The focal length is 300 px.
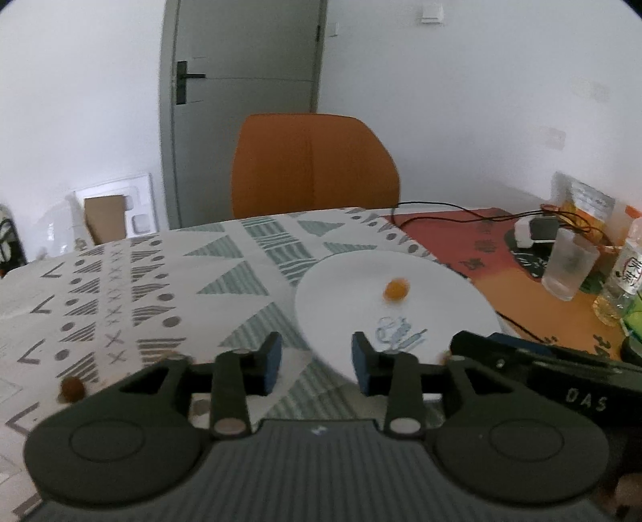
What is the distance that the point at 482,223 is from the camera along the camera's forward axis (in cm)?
59.0

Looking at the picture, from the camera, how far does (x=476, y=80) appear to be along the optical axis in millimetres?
690

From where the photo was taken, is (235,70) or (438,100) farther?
(235,70)

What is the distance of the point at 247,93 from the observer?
4.407 feet

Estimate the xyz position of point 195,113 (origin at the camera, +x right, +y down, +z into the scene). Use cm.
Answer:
(-62.3, -78.4, 127.0)

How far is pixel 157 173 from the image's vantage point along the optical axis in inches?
53.04

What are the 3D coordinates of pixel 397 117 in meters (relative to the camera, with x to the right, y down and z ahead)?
(0.312, -0.597, 1.043)

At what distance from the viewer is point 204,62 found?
1.143m

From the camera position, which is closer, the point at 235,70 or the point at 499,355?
the point at 499,355

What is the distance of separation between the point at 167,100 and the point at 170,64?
0.195m

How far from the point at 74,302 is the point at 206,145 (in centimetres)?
135.2

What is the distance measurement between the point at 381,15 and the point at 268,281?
1.285 m

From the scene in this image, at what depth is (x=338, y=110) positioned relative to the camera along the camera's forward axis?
1.378 m

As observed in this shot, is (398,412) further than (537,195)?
No

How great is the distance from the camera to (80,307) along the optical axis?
258mm

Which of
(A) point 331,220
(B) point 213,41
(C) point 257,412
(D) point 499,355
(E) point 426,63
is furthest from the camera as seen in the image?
(B) point 213,41

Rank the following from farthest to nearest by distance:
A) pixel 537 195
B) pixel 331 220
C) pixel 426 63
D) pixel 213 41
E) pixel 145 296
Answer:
pixel 213 41
pixel 426 63
pixel 537 195
pixel 331 220
pixel 145 296

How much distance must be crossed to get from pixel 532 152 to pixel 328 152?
1.876 ft

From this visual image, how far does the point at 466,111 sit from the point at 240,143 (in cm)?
69.6

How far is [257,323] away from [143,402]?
0.215m

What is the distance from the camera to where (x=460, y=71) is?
0.728 metres

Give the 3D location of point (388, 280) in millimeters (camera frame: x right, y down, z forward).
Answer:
(78, 13, 331)

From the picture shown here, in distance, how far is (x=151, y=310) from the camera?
26.5cm
